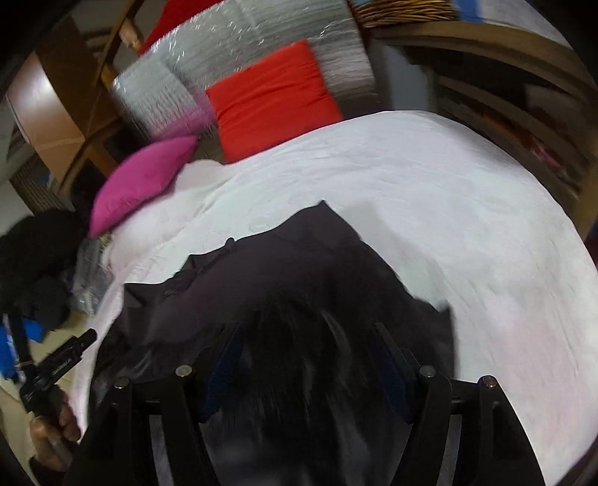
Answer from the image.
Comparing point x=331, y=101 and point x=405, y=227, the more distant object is point x=331, y=101.
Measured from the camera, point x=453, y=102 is 56.5 centimeters away.
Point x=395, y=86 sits 64.8 centimeters from the camera.
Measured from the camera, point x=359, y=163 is 36.4 centimeters away.
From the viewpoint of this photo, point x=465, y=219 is 22.4 centimeters away.
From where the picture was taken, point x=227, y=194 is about 49.2 centimeters away.
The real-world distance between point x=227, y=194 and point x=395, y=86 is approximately 77.4 centimeters.
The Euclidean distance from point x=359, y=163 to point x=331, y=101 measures 37.7 centimeters.
